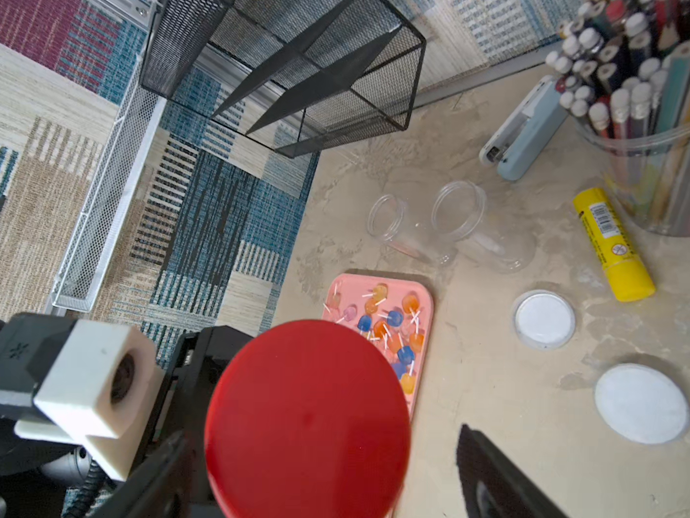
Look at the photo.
lens-to-spot at pixel (496, 510) distance: 7.9 centimeters
depth of the spot at pixel (475, 118): 47.5 centimeters
Euclidean the spot at pixel (457, 332)–the spot at pixel (475, 118): 27.8 centimeters
the spot at pixel (457, 332) camera distance: 40.4 centimeters
the spot at pixel (285, 333) depth: 10.7 centimeters
the spot at pixel (631, 264) distance from the spot at pixel (198, 244): 69.5 centimeters
the spot at pixel (631, 264) depth (from camera): 28.5 centimeters
the spot at pixel (496, 510) → the spot at pixel (518, 438) length: 29.8 centimeters
